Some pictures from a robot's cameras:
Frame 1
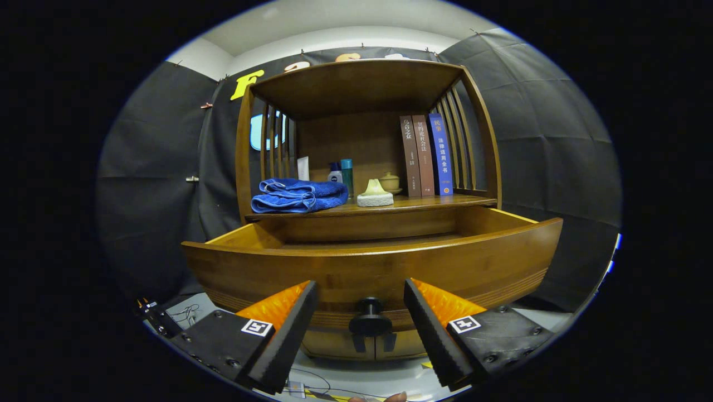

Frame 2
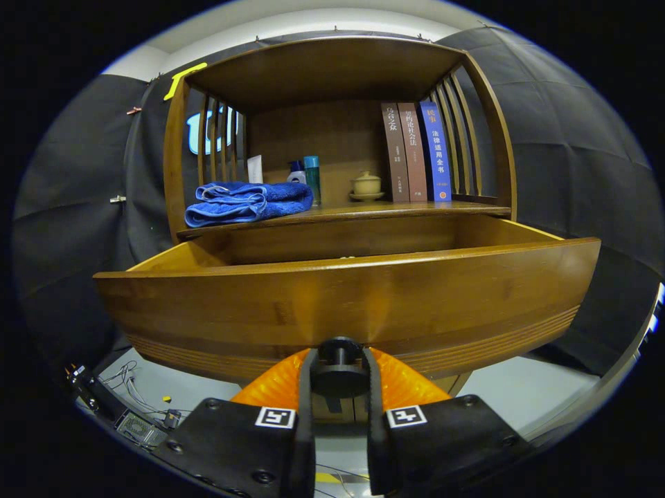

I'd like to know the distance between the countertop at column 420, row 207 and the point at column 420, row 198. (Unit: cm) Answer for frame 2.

16.7 cm.

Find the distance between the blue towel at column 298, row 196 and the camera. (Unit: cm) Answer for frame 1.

35.1 cm.

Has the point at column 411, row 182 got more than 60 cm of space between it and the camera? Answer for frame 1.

No.

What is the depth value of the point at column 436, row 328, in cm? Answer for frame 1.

6.6 cm.

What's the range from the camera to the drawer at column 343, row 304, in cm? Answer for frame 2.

13.3 cm.

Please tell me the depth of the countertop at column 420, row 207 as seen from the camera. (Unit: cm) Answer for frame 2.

30.5 cm.

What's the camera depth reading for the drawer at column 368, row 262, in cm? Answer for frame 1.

15.3 cm.

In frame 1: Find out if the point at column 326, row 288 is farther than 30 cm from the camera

No.

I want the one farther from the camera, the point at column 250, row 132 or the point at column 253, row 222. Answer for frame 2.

The point at column 250, row 132.

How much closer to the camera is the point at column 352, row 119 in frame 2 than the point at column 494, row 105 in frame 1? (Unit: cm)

8.4 cm.

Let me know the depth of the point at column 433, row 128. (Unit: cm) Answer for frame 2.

38.2 cm.

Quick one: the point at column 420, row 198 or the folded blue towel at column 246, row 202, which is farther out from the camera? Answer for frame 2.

The point at column 420, row 198.

